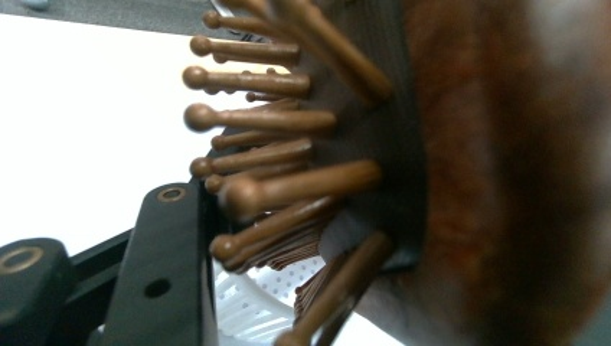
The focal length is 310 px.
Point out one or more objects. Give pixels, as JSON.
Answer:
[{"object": "basket", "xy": [252, 310]}]

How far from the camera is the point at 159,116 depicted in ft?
0.79

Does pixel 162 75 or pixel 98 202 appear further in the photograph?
pixel 162 75

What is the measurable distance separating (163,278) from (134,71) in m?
0.27

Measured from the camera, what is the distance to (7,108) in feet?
0.62

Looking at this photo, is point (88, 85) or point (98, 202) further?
point (88, 85)

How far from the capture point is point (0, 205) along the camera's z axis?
161 millimetres

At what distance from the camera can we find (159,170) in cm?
21.6

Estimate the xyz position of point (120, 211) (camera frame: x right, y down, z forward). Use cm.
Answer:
(-11.2, 2.3, 18.9)

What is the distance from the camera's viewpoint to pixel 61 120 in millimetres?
201

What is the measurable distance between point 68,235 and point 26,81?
13.4cm

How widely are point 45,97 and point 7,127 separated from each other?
0.104 feet

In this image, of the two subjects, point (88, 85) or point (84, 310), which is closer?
point (84, 310)

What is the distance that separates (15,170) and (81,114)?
0.06 m

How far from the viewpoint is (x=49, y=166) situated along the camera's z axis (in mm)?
182

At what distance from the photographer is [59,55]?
0.814 ft

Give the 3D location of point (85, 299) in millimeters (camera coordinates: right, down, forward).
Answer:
(-45, 26, 63)

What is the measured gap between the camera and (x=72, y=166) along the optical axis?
189 millimetres
